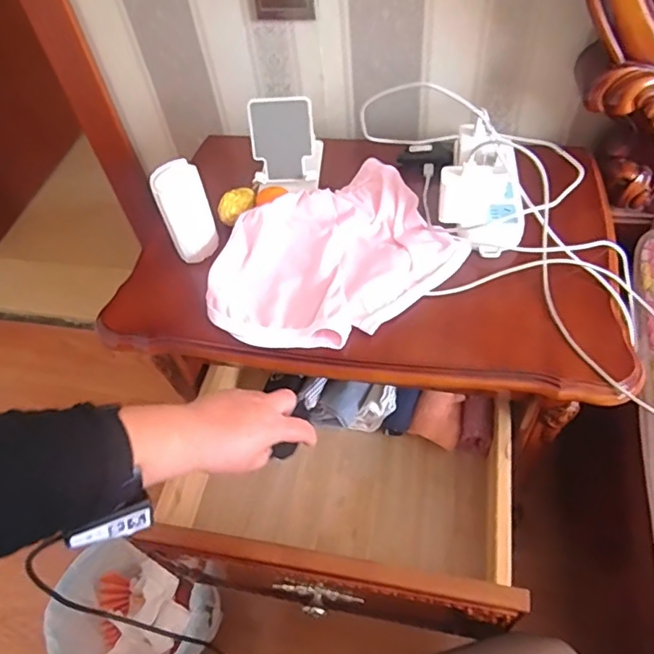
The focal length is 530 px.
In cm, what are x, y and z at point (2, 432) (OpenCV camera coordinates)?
(-21.2, 6.9, 35.0)

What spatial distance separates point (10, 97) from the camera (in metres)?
1.50

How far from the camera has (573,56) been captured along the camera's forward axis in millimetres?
658

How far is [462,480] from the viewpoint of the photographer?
659 millimetres

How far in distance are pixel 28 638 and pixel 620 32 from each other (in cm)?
121.4

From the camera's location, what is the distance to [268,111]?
0.66m

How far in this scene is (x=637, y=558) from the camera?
64.9 cm

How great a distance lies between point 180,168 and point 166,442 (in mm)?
319

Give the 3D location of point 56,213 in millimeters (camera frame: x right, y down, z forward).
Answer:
(-846, -355, 1675)

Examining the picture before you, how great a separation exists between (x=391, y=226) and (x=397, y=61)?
26.0 cm

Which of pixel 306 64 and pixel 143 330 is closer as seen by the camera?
pixel 143 330

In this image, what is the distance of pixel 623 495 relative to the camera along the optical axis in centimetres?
69.8

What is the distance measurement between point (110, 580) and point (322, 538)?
1.483 feet

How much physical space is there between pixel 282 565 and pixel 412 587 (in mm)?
124

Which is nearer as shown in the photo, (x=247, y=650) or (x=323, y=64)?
(x=323, y=64)

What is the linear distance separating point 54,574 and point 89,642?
0.13 meters

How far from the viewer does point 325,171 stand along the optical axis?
28.47 inches

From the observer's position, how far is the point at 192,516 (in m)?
0.64

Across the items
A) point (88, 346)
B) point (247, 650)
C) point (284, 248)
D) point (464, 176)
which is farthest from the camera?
point (88, 346)

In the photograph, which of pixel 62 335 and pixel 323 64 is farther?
pixel 62 335

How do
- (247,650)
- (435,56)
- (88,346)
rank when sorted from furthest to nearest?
(88,346) → (247,650) → (435,56)

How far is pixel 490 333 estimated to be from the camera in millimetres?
547

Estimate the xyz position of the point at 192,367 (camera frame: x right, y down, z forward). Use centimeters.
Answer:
(-17.4, 5.2, 69.0)
